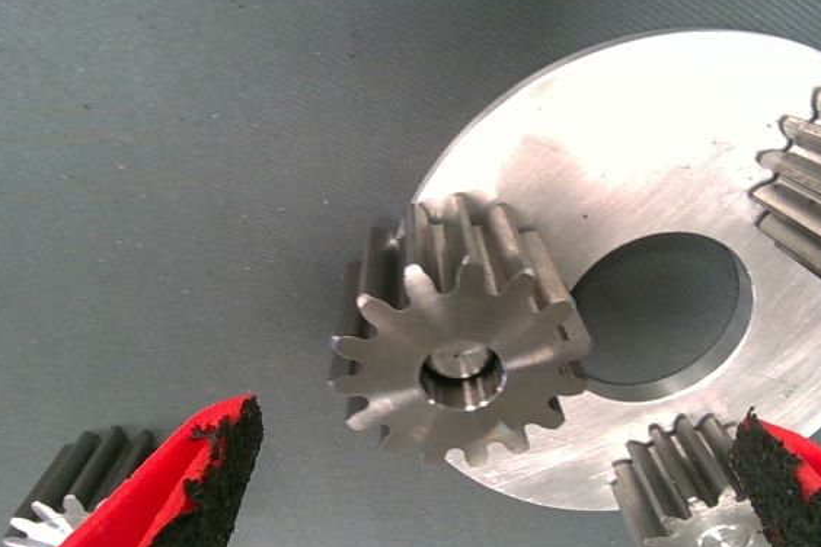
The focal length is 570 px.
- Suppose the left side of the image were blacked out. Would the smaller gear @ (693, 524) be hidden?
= no
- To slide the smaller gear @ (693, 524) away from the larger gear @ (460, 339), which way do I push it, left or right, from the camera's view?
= right
